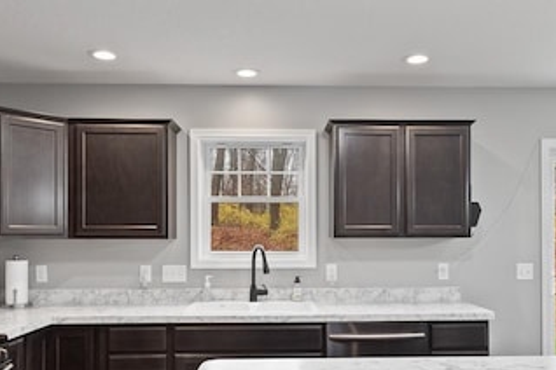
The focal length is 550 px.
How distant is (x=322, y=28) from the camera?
2973 mm

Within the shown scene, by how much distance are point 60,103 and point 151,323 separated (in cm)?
180

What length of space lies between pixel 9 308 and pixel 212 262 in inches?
54.1

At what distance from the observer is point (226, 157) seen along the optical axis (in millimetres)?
4116

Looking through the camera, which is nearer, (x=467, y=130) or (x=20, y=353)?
(x=20, y=353)

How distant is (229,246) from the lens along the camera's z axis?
405cm

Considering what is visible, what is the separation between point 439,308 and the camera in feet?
11.7

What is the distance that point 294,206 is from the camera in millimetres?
4065

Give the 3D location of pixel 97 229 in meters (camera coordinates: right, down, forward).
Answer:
(-1.20, 0.31, 3.67)

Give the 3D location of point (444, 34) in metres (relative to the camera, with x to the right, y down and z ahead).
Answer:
(0.91, -0.81, 3.04)

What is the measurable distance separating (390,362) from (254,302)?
5.85ft

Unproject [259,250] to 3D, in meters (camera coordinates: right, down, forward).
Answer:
(-0.12, 0.46, 3.75)

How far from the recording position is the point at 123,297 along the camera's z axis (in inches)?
153

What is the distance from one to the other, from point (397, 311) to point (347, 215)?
72cm

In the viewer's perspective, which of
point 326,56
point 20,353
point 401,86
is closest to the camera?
point 20,353

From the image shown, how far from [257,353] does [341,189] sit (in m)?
1.23

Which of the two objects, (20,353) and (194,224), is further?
(194,224)

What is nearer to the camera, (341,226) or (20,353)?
(20,353)

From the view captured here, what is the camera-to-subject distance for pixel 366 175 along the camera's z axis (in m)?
3.71

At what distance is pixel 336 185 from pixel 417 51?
39.1 inches

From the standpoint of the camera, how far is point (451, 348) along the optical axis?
10.8 feet

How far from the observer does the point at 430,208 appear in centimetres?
368

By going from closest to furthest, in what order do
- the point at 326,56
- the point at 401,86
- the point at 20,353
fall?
the point at 20,353, the point at 326,56, the point at 401,86
